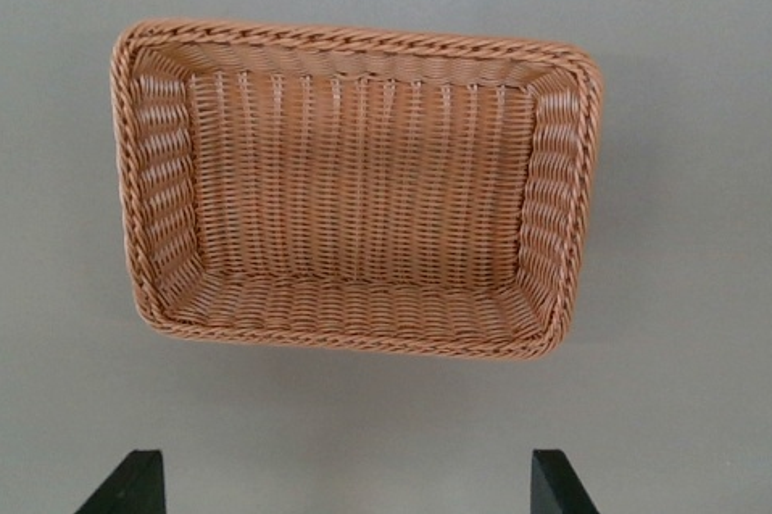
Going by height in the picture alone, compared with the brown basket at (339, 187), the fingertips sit lower.
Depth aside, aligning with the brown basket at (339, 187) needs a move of 1.2 in to the left and 2.5 in up.
